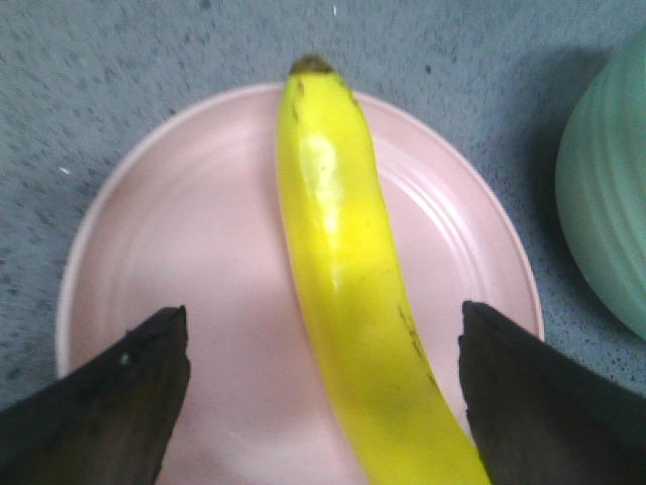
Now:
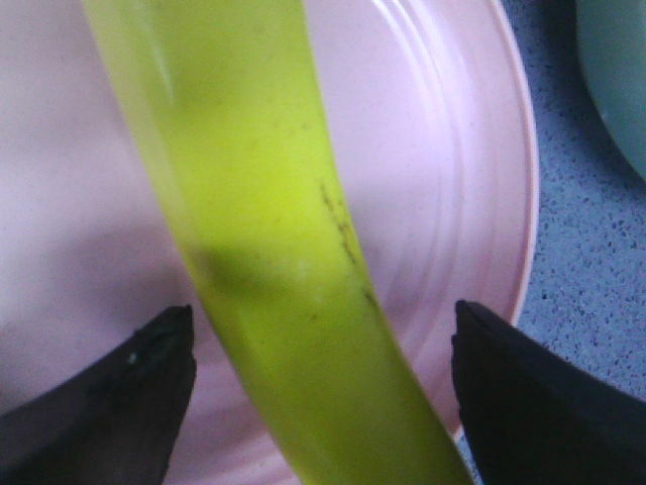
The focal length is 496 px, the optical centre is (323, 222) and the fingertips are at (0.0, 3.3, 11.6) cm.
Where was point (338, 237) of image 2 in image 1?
[409, 338]
